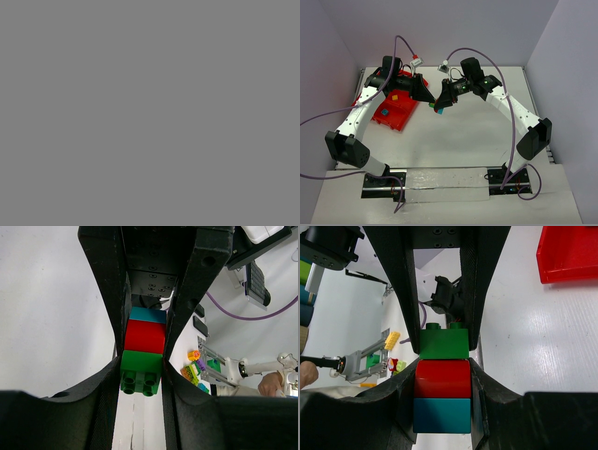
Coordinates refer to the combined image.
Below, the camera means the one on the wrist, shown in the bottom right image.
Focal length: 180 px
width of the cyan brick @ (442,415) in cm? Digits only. 1.9
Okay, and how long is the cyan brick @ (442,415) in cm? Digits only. 3.1
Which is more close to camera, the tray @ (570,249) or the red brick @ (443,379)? red brick
